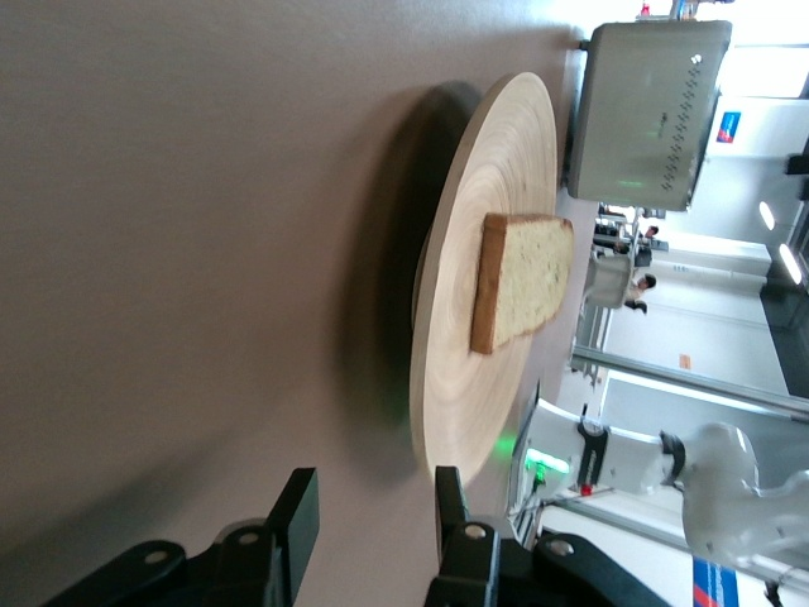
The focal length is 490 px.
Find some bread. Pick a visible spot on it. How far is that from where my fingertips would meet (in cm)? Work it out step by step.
Where the fingertips would meet: pixel (377, 494), depth ≈ 16.4 cm
Bread: pixel (526, 249), depth ≈ 38.6 cm
Ahead = object depth - fingertip depth = 38.6 - 16.4 = 22.2 cm
Right of the fingertips ≈ 10.3 cm
Down from the fingertips ≈ -10.9 cm
Straight-line distance = √(ahead² + right² + down²) = √(22.2² + 10.3² + (-10.9)²) = 26.8 cm
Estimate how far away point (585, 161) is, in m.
0.721
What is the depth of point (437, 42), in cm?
27.9
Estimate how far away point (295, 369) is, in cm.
21.6
